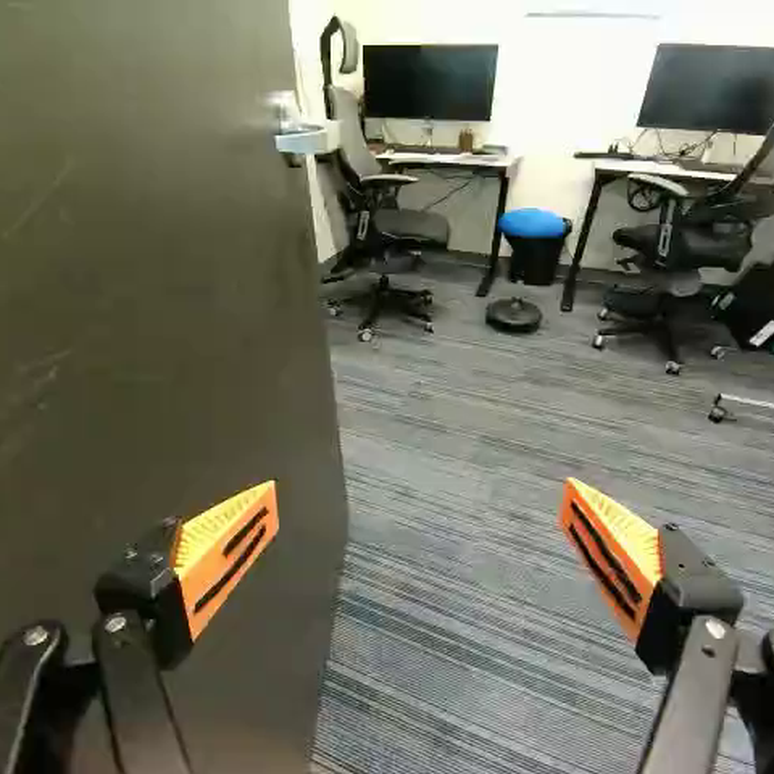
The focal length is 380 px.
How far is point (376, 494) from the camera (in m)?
1.252
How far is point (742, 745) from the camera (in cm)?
76.4
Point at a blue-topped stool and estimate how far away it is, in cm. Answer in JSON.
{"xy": [536, 233], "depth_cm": 175.5}
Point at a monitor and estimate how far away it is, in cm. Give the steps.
Location: (411, 81)
Edges: (365, 83), (494, 83)
Apparent size = 494 - 365 = 129 px
True size ≈ 77.9 cm
Depth = focal length * true size / apparent size = 380 * 77.9 / 129 = 229.5 cm
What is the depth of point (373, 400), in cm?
163.3
